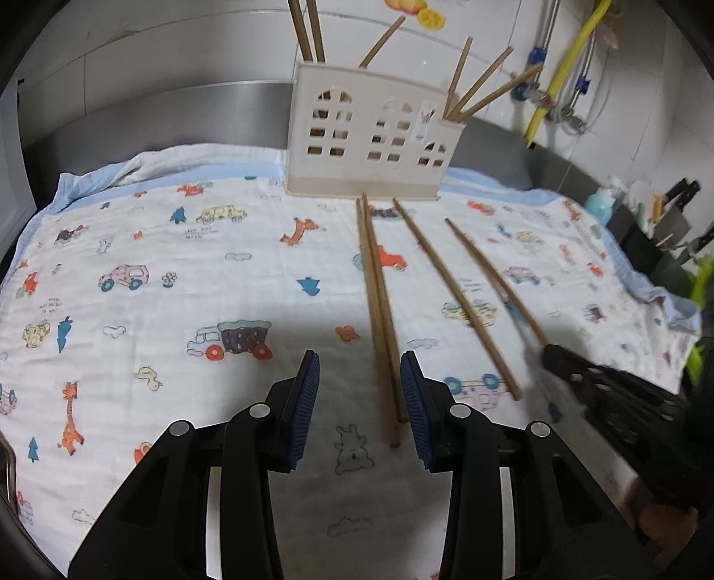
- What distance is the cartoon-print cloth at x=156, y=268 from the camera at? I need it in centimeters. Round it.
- 17 cm
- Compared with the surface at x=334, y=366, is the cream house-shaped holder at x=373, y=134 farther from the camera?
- yep
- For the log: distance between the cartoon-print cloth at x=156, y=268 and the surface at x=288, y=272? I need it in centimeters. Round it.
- 11 cm
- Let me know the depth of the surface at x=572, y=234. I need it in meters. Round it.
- 0.40 m
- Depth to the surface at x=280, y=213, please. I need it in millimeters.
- 247 mm
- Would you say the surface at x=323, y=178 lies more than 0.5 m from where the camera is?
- nope
